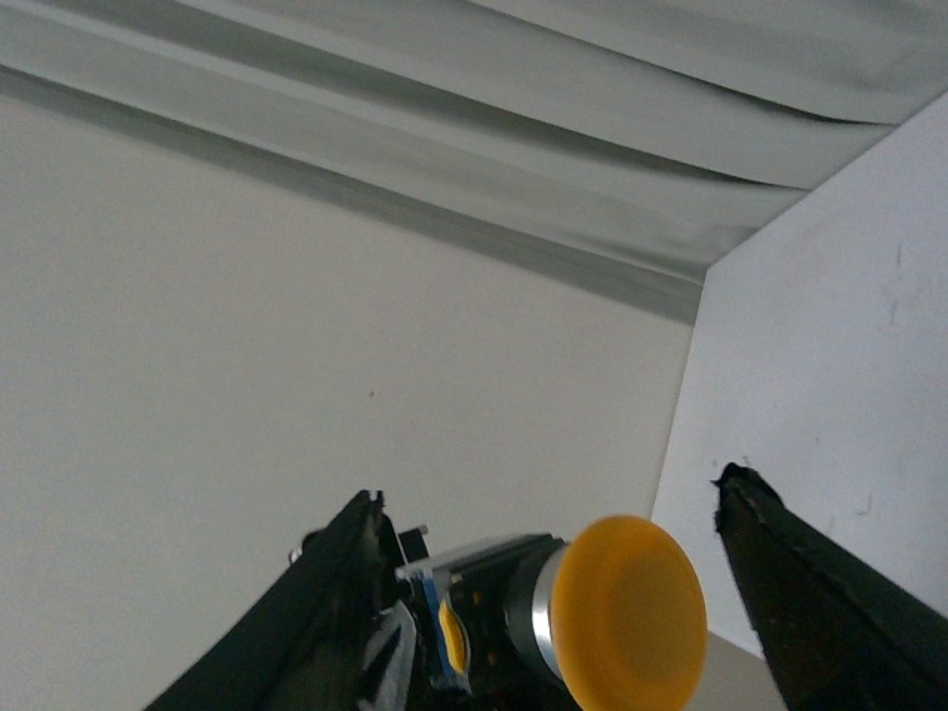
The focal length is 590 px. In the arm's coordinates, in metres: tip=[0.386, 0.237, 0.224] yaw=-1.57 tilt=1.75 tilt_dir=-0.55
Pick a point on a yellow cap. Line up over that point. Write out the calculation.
Yellow cap: pixel (627, 603)
Where the gripper would land: (620, 531)
Gap right in the image ~ -0.009 m
Gap up in the image ~ -0.008 m
Image right, in the arm's axes = (cos(yaw), sin(yaw)) = (cos(-1.57), sin(-1.57)) = (0.001, -1.000)
Image up, in the arm's axes = (-sin(yaw), cos(yaw)) = (1.000, 0.001)
Move = gap right * image right + gap up * image up = -0.009 * (0.001, -1.000) + (-0.008) * (1.000, 0.001) = (-0.008, 0.009) m
Target = tip + move = (0.386, 0.237) + (-0.008, 0.009) = (0.378, 0.246) m
Distance to move = sqrt((-0.008)**2 + 0.009**2) = 0.012 m
Lined up to begin with (within 0.02 m)? 0.012 < 0.02, so yes
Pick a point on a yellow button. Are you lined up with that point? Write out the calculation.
Yellow button: pixel (455, 640)
Where the gripper would land: (620, 531)
Gap right in the image ~ -0.033 m
Gap up in the image ~ 0.015 m (measured in the arm's xy plane; from this camera angle, the point appears below the landing spot)
Image right, in the arm's axes = (cos(yaw), sin(yaw)) = (cos(-1.57), sin(-1.57)) = (0.001, -1.000)
Image up, in the arm's axes = (-sin(yaw), cos(yaw)) = (1.000, 0.001)
Move = gap right * image right + gap up * image up = -0.033 * (0.001, -1.000) + 0.015 * (1.000, 0.001) = (0.015, 0.033) m
Target = tip + move = (0.386, 0.237) + (0.015, 0.033) = (0.401, 0.270) m
Distance to move = sqrt(0.015**2 + 0.033**2) = 0.036 m
Lined up (within 0.02 m)? 0.036 >= 0.02, so no
